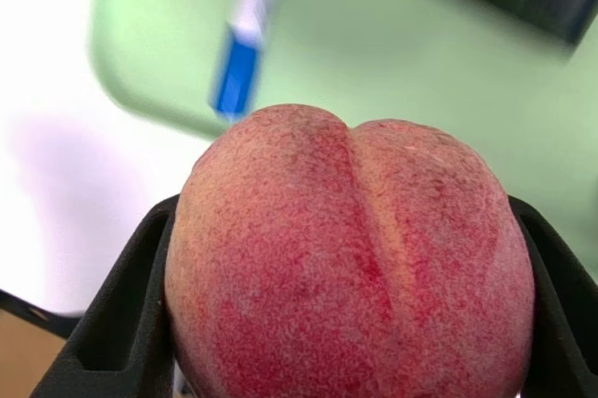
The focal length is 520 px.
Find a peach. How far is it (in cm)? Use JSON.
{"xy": [347, 294], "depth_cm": 7.3}
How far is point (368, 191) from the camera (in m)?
0.082
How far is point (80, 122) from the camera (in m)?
0.303
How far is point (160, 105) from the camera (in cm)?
27.8
